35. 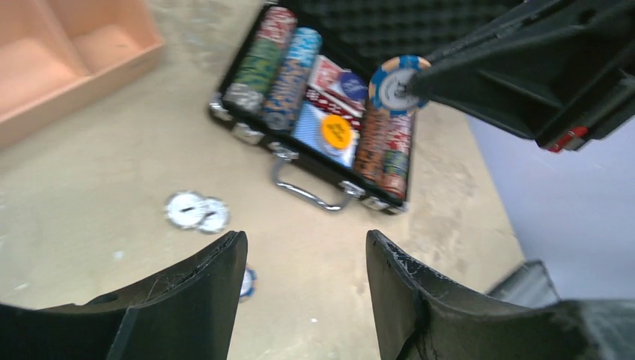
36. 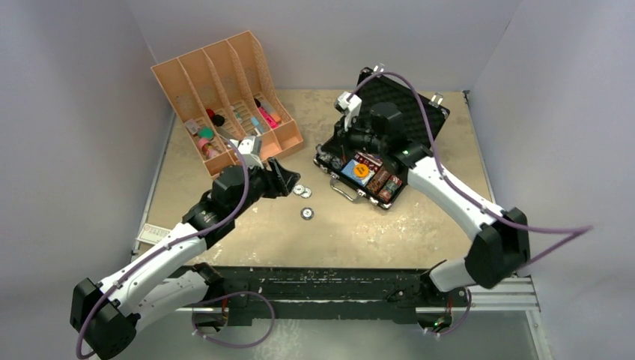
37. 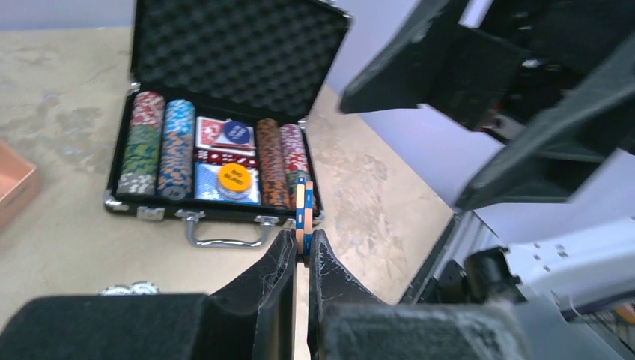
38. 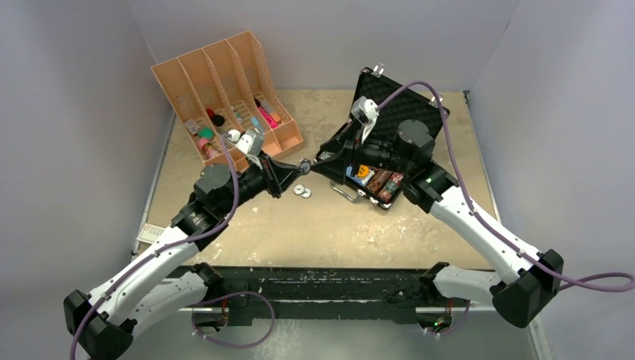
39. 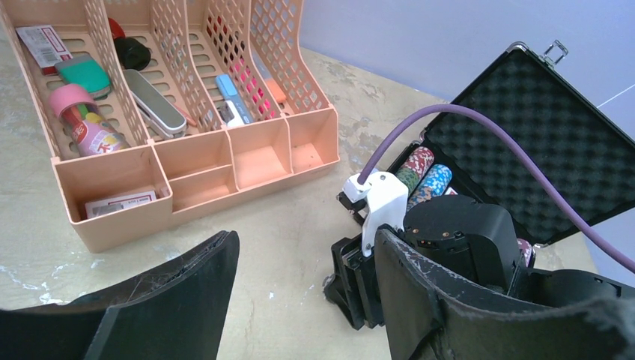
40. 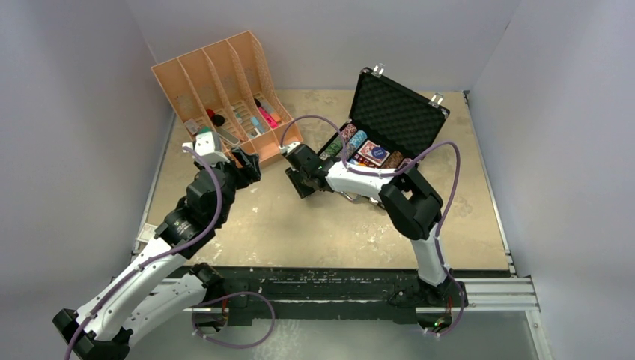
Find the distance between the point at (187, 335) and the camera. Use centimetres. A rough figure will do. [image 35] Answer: approx. 8 cm
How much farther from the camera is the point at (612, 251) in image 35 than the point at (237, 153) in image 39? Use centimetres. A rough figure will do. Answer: 16 cm
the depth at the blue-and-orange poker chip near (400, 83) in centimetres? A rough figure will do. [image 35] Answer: approx. 18 cm
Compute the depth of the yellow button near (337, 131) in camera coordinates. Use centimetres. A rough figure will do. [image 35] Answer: approx. 43 cm
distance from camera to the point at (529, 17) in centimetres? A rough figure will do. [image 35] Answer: approx. 16 cm
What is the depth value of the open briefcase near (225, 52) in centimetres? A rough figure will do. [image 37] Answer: approx. 50 cm
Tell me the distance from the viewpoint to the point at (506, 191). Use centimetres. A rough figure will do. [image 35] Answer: approx. 71 cm
